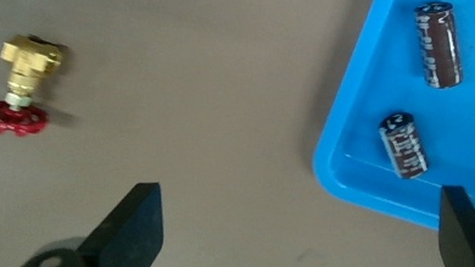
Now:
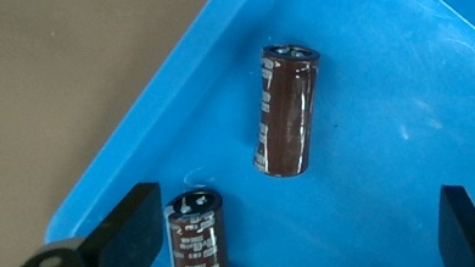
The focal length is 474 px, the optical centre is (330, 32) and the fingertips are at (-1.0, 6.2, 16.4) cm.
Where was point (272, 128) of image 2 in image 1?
[437, 58]
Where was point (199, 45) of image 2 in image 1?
[377, 22]
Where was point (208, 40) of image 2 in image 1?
[382, 17]
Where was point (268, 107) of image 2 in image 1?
[431, 46]
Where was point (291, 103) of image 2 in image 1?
[444, 39]
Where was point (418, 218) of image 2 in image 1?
out of view
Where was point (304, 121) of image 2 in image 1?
[454, 48]
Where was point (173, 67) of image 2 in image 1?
[367, 38]
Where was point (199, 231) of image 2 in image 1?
[405, 136]
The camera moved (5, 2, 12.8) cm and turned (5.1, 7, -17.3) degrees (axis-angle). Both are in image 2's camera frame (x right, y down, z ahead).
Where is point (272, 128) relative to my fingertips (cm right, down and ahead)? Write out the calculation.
In image 1: (437, 58)
Lens distortion: small
With the camera's turn undone = (437, 58) rotated by (-5.1, -7, 17.3) degrees = (360, 121)
Parallax in x = 360 − 272 = 88 px
Pixels from centre = 360 − 330 = 30 px
Depth = (focal length × move right − pixels from centre × move ahead) / parallax = (474 × 5 − 30 × 12.8) / 88 = (2370 − 384) / 88 = 1986 / 88 = 22.6 cm
Right of the camera = (x − centre x) × depth / focal length = (272 − 330) × 22.6 / 474 = -2.8 cm
Down from the camera = (y − centre y) × depth / focal length = (128 − 32) × 22.6 / 474 = 4.6 cm
From the fingertips = (right, down, depth) − fingertips = (-2.8, 4.6, 22.6) − (-1.0, 6.2, 16.4) = (-1.8, -1.6, 6.2) cm
Between the fingers? no
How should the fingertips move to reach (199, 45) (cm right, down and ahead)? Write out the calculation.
In image 1: (377, 22)
Lens distortion: small
With the camera's turn undone = (377, 22) rotated by (-5.1, -7, 17.3) degrees = (314, 69)
Parallax in x = 314 − 199 = 115 px
Pixels from centre = 314 − 330 = -16 px
Depth = (focal length × move right − pixels from centre × move ahead) / parallax = (474 × 5 − (-16) × 12.8) / 115 = (2370 − (-204.8)) / 115 = 2574.8 / 115 = 22.4 cm
Right of the camera = (x − centre x) × depth / focal length = (199 − 330) × 22.4 / 474 = -6.2 cm
Down from the camera = (y − centre y) × depth / focal length = (45 − 32) × 22.4 / 474 = 0.6 cm
From the fingertips = (right, down, depth) − fingertips = (-6.2, 0.6, 22.4) − (-1.0, 6.2, 16.4) = (-5.2, -5.6, 6.0) cm
Between the fingers? no
